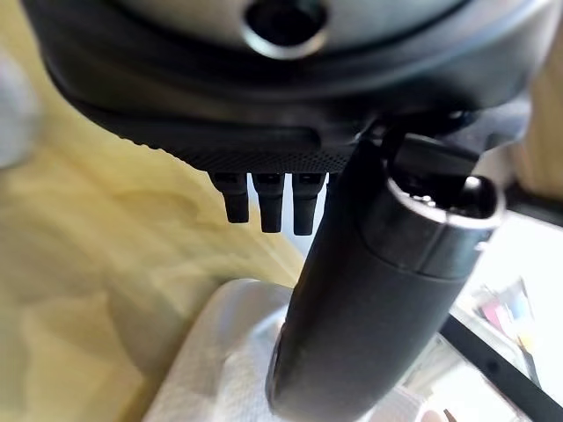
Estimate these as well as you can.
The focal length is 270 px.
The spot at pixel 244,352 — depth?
Roughly 0.186 m
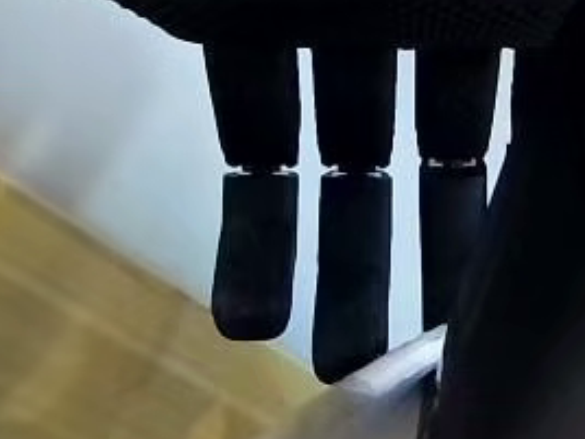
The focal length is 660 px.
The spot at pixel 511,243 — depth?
Roughly 0.062 m
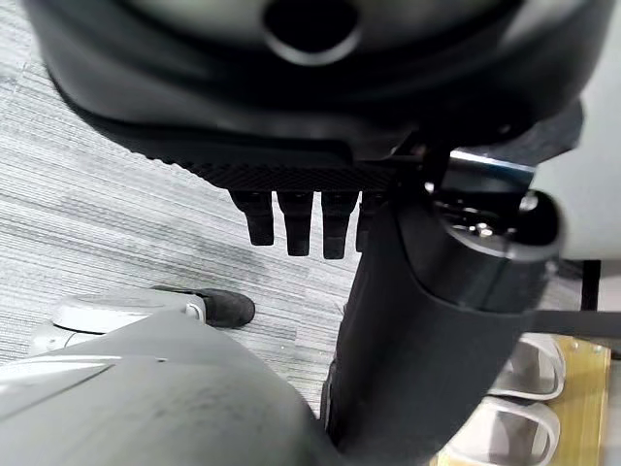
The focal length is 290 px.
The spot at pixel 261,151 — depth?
Roughly 0.061 m
